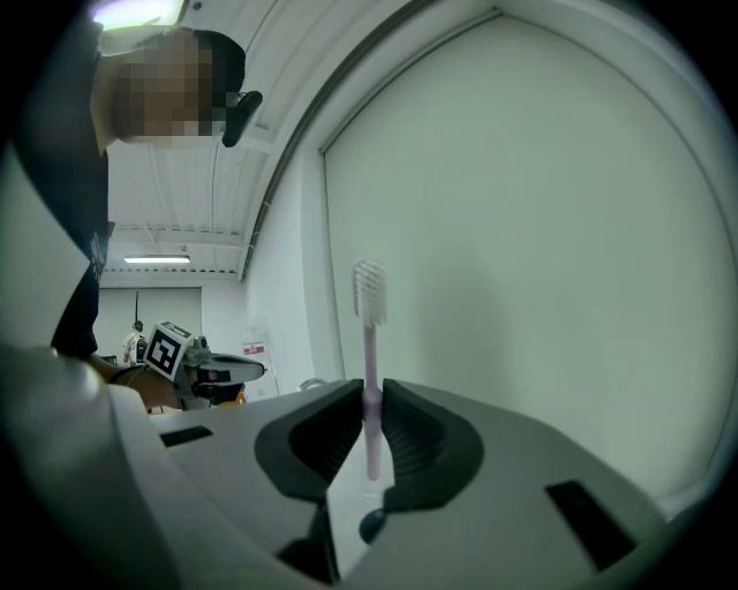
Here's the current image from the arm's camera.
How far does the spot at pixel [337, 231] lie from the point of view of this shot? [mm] 934 mm
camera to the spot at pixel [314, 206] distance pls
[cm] 99.4 cm
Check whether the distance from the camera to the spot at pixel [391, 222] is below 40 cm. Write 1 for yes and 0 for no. 0
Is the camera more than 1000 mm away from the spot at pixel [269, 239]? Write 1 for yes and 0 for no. 1
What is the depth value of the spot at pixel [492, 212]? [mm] 389 mm
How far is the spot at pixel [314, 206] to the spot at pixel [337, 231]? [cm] 26.2 cm
